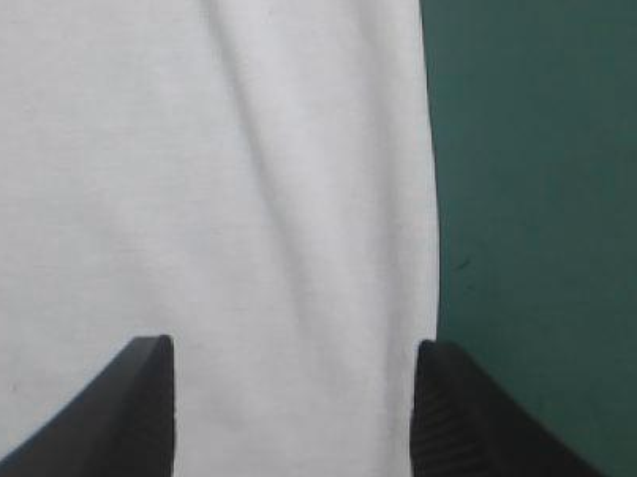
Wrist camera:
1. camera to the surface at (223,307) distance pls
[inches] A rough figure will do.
About 13 in from the camera.
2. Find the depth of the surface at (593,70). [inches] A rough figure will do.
It's 13 in away.
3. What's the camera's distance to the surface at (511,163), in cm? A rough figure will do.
33 cm, roughly.
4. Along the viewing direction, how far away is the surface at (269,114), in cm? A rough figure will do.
Close to 35 cm.
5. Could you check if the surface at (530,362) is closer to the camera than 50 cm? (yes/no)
yes
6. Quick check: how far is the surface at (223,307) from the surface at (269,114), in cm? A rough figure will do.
roughly 9 cm
